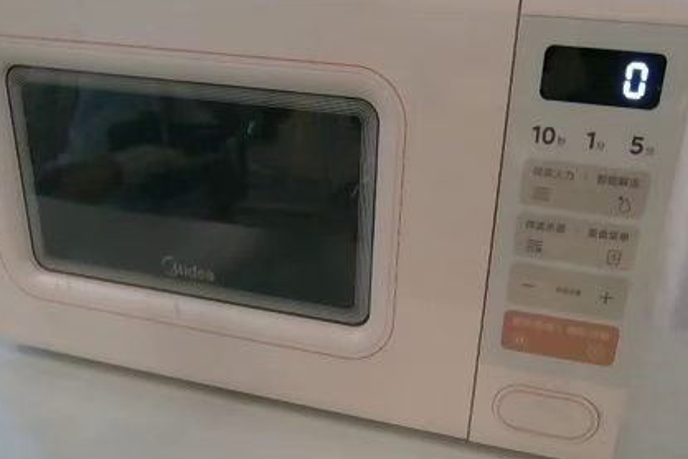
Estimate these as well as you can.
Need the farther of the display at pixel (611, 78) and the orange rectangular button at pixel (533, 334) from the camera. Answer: the orange rectangular button
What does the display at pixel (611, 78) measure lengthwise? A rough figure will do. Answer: 5 centimeters
